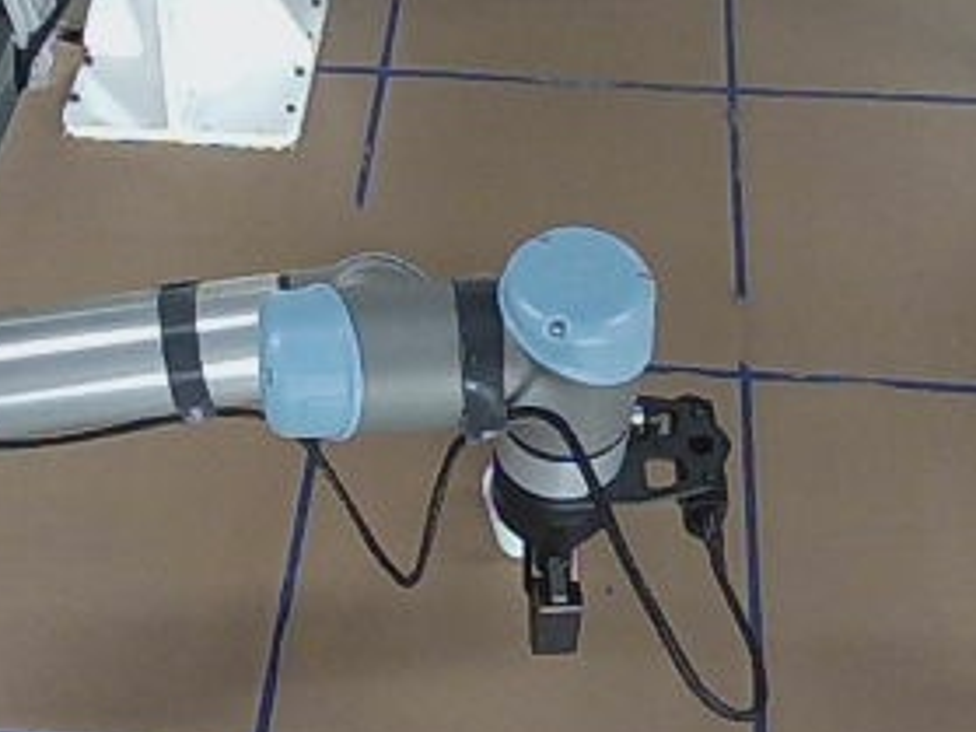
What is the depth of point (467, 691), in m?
1.055
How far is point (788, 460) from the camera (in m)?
1.186
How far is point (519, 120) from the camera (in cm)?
144.1
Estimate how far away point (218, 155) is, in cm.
140.4
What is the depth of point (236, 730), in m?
1.037
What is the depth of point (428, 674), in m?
1.065
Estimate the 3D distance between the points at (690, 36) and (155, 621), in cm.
91.4
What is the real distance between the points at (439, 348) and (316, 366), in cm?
5.9
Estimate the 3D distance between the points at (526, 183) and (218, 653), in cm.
59.6
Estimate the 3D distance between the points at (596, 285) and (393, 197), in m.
0.794
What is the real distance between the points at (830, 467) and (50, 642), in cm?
70.1
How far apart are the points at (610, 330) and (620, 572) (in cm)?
55.3
